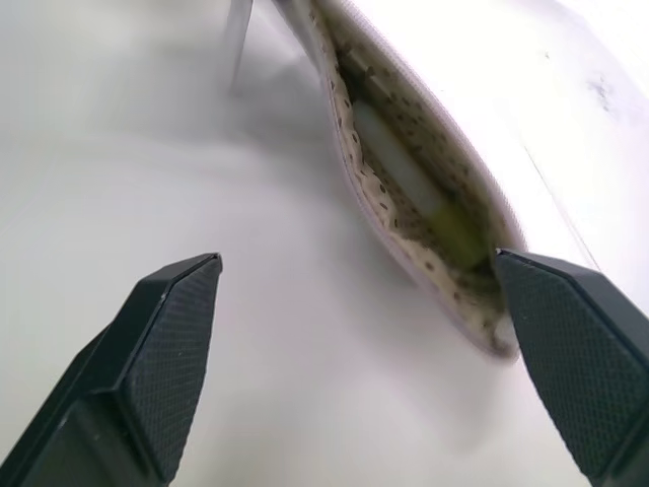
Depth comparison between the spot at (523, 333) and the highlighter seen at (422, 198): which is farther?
In this photo, of the spot at (523, 333) and the highlighter seen at (422, 198), the more distant one is the highlighter seen at (422, 198).
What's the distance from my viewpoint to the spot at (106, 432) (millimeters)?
The distance from the camera to the spot at (106, 432) is 57mm.
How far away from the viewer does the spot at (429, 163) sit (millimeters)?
From the viewpoint of this photo, the spot at (429, 163) is 192mm away.
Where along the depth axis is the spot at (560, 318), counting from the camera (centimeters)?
In this image, the depth of the spot at (560, 318) is roughly 7.4cm.
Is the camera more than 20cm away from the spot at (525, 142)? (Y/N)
Y
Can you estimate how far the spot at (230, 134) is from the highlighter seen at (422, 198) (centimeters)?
The 3D distance between the highlighter seen at (422, 198) and the spot at (230, 134) comes to 10.5cm.
